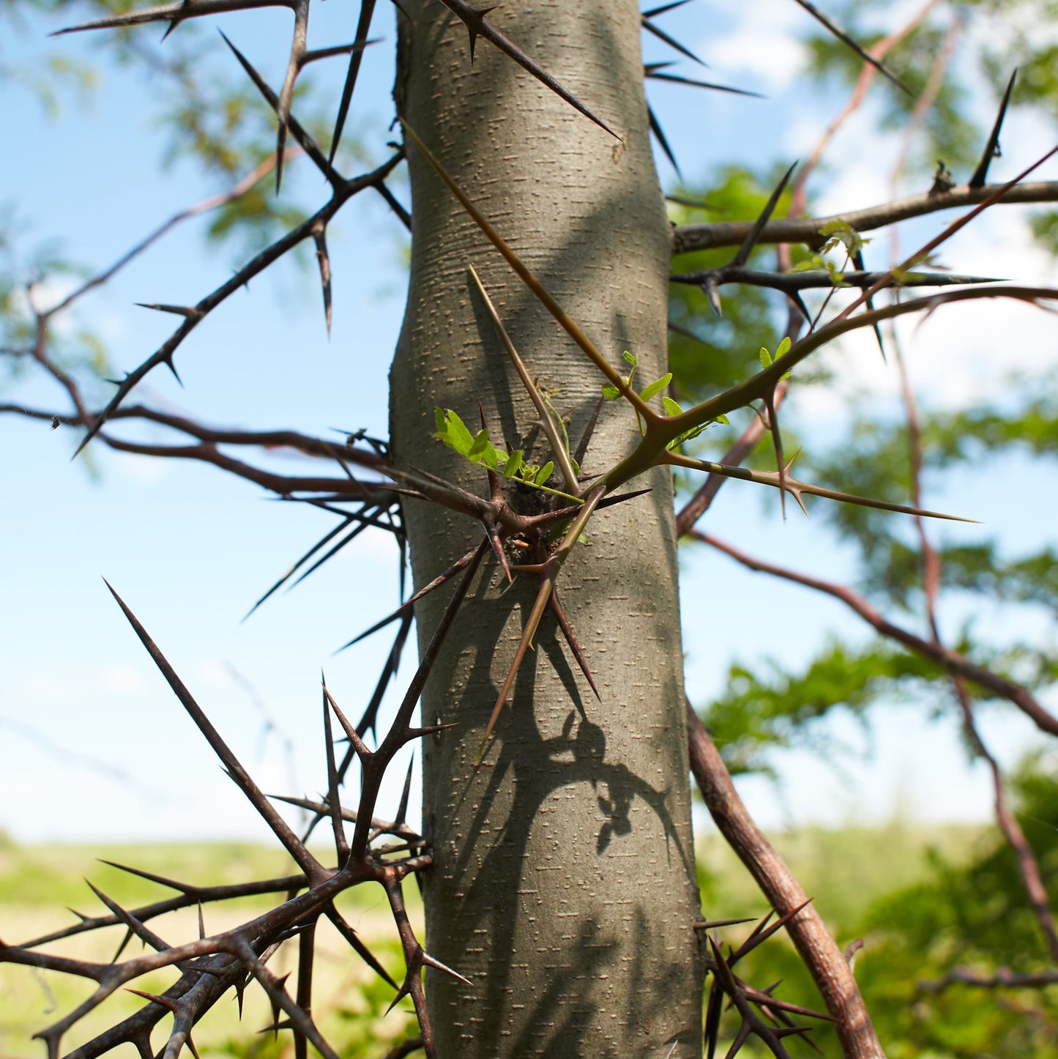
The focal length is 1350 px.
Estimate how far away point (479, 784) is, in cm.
37.2
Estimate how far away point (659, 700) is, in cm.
38.8
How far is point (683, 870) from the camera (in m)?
0.382
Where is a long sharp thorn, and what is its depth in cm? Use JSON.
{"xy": [529, 277], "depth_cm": 28.2}
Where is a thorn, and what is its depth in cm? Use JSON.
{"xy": [776, 447], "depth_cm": 31.7}
